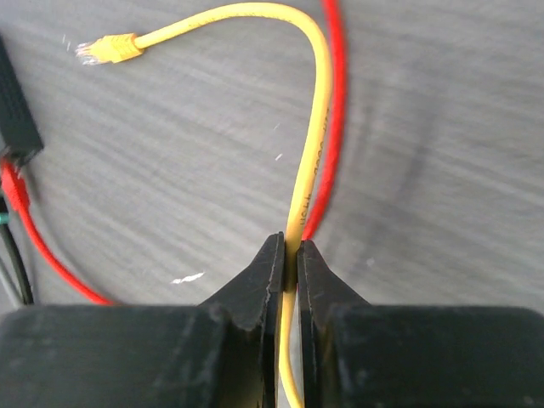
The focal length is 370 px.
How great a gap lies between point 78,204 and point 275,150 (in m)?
0.159

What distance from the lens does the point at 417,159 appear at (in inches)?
6.25

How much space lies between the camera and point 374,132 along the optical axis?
167 millimetres

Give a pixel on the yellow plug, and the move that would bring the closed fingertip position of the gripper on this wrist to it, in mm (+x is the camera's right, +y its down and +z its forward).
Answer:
[110,48], offset (-106, -112, 82)

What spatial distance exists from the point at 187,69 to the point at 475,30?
148 millimetres

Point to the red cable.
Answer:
(339, 103)

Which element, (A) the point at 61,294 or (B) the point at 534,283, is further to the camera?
(A) the point at 61,294

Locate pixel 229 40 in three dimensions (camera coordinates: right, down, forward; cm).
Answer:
(-2.2, -8.7, 19.8)

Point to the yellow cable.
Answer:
[314, 144]

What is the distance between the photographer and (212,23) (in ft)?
0.661

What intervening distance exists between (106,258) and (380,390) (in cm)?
25.9

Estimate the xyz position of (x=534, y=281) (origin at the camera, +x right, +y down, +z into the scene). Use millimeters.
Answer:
(108, 32, 142)

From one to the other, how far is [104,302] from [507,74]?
0.266 metres

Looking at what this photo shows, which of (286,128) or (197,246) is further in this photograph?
(197,246)

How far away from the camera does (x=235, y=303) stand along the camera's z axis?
3.26 inches

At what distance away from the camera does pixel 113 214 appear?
251 mm

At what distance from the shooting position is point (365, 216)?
0.172m

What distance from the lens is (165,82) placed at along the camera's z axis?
0.723 ft

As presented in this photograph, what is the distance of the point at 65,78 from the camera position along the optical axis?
0.260 meters
